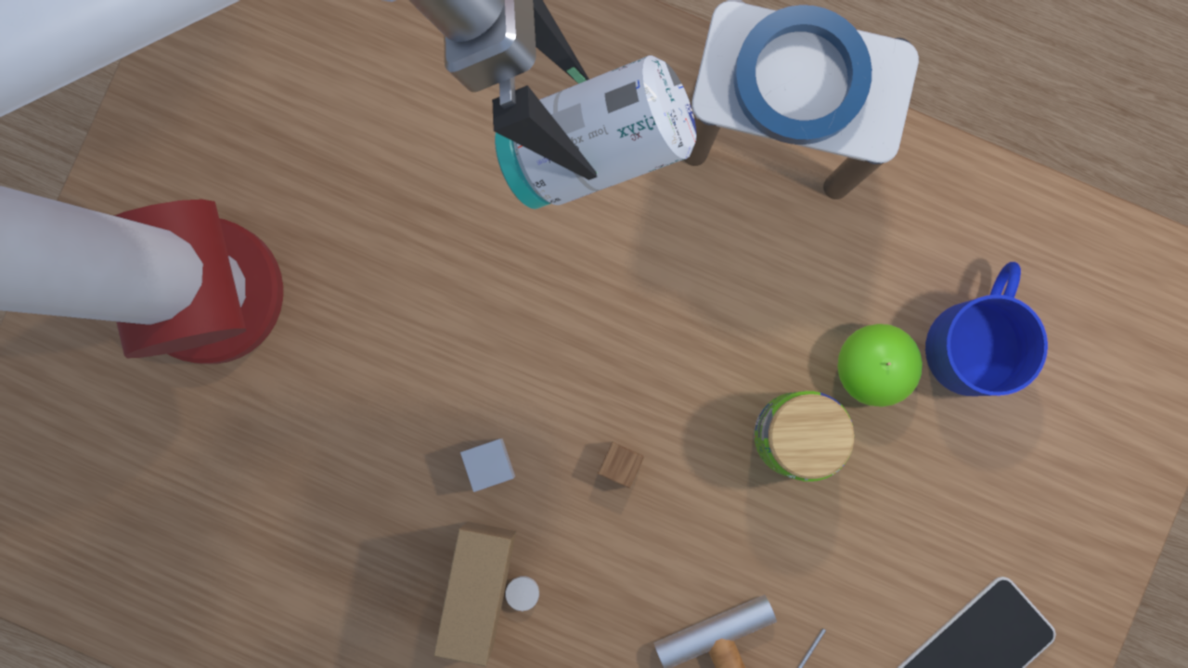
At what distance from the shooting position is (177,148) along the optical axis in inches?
55.28

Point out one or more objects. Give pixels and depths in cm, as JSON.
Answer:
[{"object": "jar", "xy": [607, 132], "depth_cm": 102.5}, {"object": "cube", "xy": [620, 465], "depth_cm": 135.8}]

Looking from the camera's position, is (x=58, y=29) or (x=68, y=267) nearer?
(x=58, y=29)

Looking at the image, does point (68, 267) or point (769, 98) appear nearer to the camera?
point (68, 267)

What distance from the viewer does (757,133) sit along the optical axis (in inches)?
47.32

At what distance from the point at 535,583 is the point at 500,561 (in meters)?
0.098

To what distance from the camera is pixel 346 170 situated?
1403mm

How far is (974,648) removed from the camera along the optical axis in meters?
1.373

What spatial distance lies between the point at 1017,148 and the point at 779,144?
2.941 feet

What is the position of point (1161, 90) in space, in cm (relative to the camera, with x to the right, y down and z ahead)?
(82.1, -35.3, 218.5)

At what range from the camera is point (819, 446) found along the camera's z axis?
4.220ft

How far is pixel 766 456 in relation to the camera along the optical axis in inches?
52.20

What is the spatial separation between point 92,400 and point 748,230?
0.626 meters

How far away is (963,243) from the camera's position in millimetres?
1400

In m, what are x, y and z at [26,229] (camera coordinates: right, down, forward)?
(-0.344, -0.063, 0.916)

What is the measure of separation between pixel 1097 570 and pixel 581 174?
672mm

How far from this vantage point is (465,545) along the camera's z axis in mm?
1294

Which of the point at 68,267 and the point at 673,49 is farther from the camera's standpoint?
the point at 673,49
